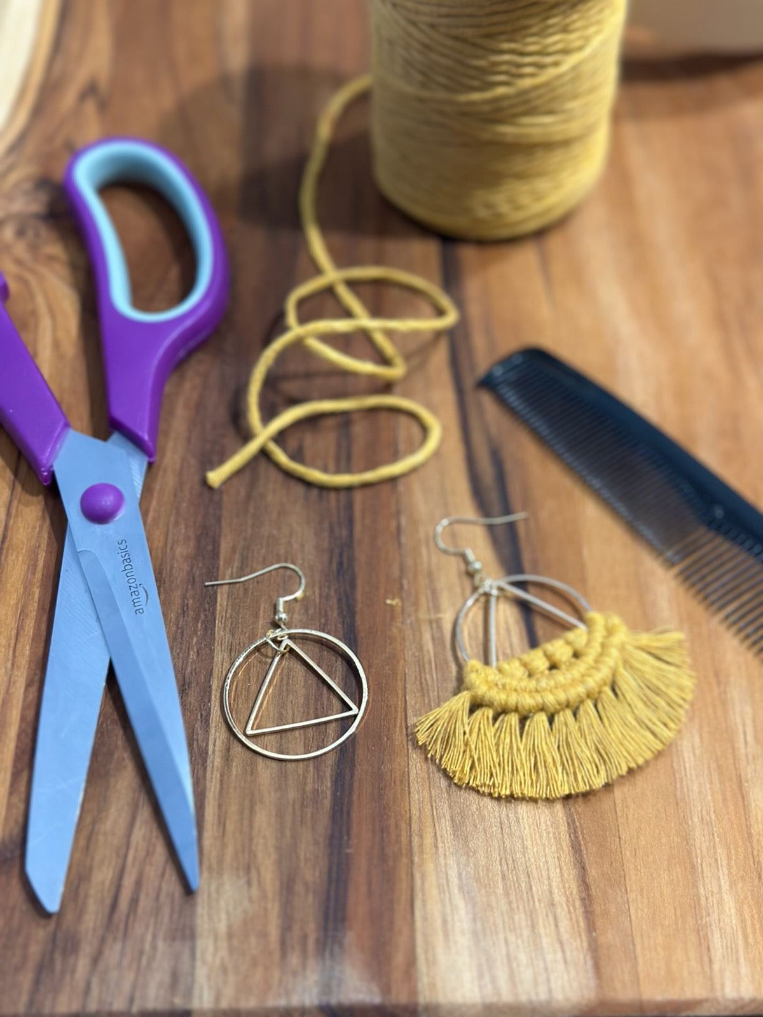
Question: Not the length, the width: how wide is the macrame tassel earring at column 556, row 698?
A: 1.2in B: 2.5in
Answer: B

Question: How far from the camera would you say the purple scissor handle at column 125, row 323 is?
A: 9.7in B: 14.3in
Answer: B

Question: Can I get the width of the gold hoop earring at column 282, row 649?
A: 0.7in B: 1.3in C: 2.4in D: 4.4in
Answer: B

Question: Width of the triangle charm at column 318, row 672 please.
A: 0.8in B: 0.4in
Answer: A

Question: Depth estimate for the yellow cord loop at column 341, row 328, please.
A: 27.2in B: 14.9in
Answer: B

